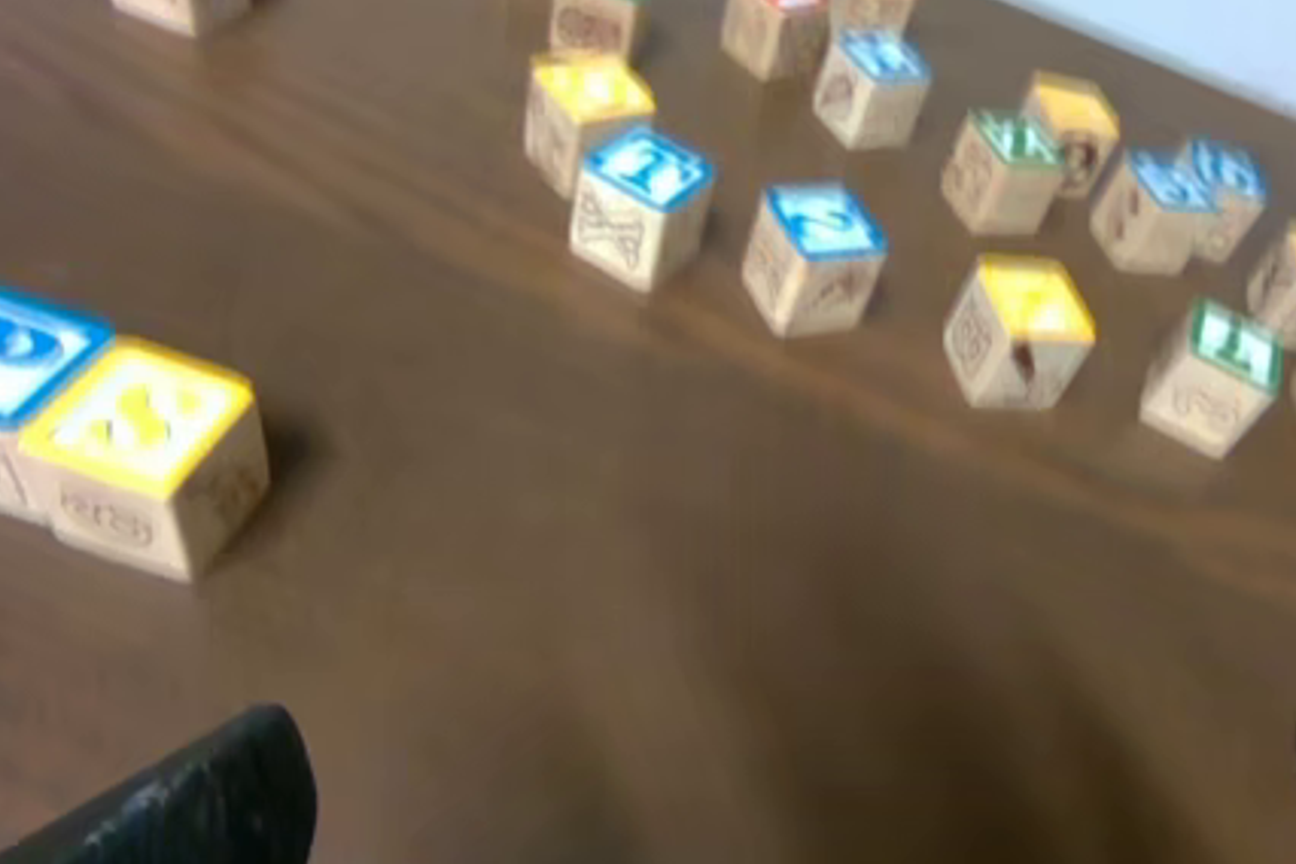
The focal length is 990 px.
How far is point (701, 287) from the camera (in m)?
0.302
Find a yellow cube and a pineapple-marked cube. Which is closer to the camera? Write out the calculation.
Yellow cube: pixel (1063, 104), depth ≈ 38.4 cm
Pineapple-marked cube: pixel (813, 257), depth ≈ 27.5 cm
Comparison: 27.5 < 38.4
Closer to the camera: pineapple-marked cube
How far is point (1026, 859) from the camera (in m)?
0.206
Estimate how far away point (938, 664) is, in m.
0.233
